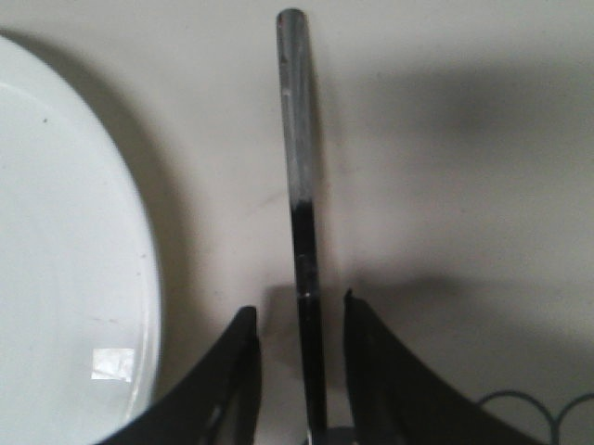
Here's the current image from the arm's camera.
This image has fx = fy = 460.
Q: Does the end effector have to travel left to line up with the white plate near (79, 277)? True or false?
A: True
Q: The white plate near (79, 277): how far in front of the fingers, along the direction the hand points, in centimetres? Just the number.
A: 2.7
